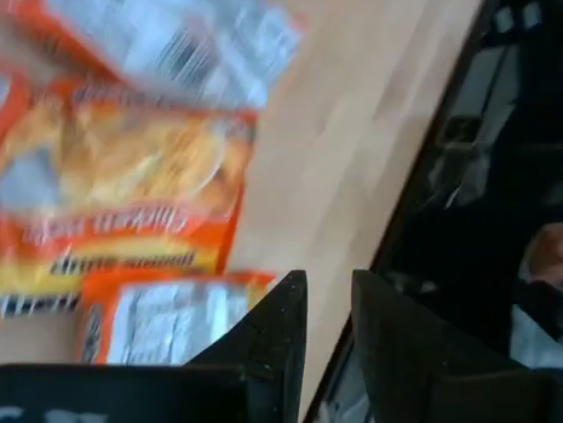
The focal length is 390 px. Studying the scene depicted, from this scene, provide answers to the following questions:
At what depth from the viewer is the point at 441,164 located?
44.9 centimetres

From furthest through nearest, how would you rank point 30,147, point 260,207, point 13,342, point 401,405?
point 260,207
point 13,342
point 30,147
point 401,405

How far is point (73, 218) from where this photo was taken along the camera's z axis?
17.6 cm

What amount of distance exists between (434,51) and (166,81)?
1.131 feet

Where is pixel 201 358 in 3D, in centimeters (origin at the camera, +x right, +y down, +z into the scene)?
(-1.3, 2.3, 6.1)

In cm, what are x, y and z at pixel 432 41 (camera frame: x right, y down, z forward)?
(17.0, -19.0, 43.5)

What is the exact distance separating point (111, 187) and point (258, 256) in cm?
14.1

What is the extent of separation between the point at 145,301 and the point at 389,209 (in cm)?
28.4

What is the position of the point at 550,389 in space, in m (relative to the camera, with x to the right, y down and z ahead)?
(0.024, 0.016, 0.034)

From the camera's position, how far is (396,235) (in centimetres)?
42.7

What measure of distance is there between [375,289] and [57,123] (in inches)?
6.06

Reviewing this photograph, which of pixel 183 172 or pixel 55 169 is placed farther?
pixel 183 172

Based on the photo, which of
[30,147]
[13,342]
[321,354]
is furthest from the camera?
[321,354]

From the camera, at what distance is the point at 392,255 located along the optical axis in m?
0.42

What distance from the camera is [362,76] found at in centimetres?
35.8

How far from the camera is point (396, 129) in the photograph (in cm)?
40.8

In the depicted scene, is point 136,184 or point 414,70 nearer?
point 136,184

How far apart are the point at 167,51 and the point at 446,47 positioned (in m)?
0.37

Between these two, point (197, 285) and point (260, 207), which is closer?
point (197, 285)

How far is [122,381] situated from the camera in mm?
36

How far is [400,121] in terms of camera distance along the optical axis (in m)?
0.41

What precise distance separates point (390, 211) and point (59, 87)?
32.8cm

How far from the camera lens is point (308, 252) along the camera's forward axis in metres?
0.34
